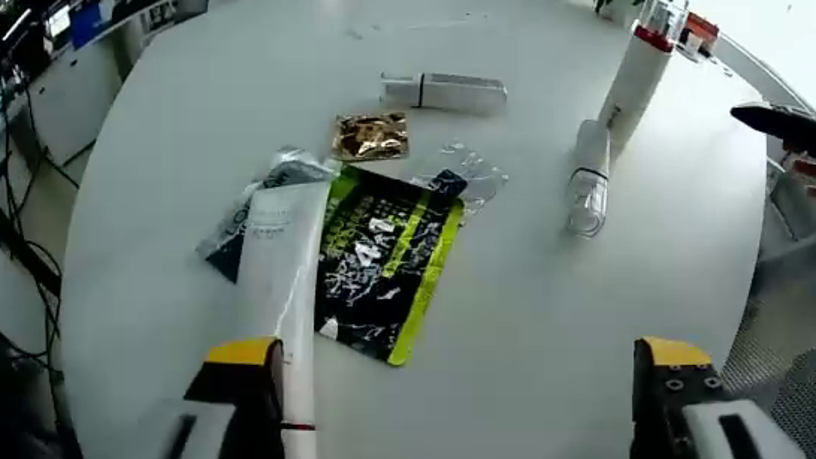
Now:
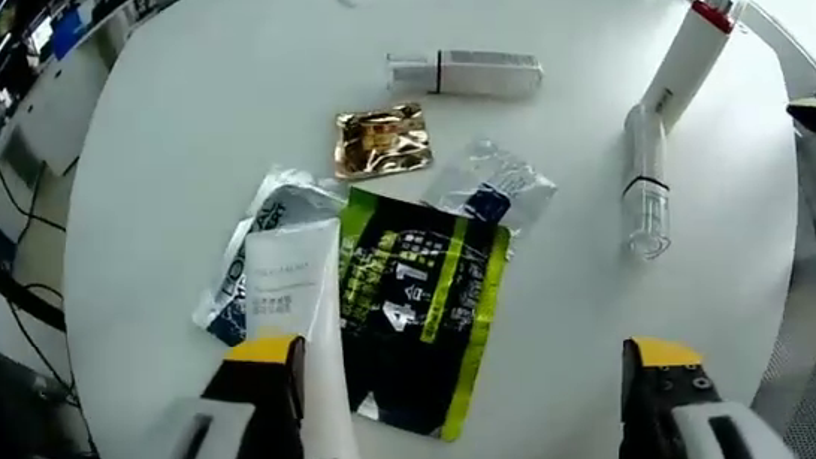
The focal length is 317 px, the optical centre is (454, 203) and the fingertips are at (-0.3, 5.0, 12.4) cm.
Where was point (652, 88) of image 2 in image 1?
[605, 108]
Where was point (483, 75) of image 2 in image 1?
[456, 93]
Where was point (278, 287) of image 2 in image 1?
[274, 223]
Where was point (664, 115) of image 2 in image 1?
[613, 129]
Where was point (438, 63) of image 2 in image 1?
[421, 82]
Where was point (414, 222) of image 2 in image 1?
[388, 191]
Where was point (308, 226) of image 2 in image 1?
[305, 185]
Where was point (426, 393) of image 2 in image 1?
[380, 323]
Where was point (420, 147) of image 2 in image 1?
[401, 142]
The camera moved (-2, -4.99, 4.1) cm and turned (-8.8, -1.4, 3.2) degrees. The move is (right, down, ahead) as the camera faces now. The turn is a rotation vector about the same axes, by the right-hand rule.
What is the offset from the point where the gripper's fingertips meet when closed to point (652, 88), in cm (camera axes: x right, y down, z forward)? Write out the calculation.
Same point in image 1: (605, 108)
Lens distortion: too large to triangulate
Depth by eye ≈ 23.1 cm
Right of the camera ≈ 17.8 cm
Down from the camera ≈ -10.3 cm
Offset = (right, down, depth) - fingertips = (17.8, -10.3, 23.1) - (-0.3, 5.0, 12.4) = (18.1, -15.3, 10.7) cm
Would the fingertips close on that exact spot? no
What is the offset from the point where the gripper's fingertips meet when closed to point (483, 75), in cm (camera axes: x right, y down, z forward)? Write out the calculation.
Same point in image 1: (456, 93)
Lens distortion: small
With the camera's turn undone = (456, 93) rotated by (8.8, 1.4, -3.2) degrees = (456, 35)
Shift in y = 35 - 75 = -40 px
Pixels from centre = 35 - 203 = -168 px
Depth = (focal length × move down - pixels from centre × move ahead) / shift = (317 × (-4.99) - (-168) × 4.1) / (-40) = (-1581.83 - (-688.8)) / (-40) = -893.03 / (-40) = 22.3 cm
Right of the camera ≈ 2.2 cm
Down from the camera ≈ -9.6 cm
Offset = (right, down, depth) - fingertips = (2.2, -9.6, 22.3) - (-0.3, 5.0, 12.4) = (2.5, -14.6, 9.9) cm
Would the fingertips close on that exact spot? no
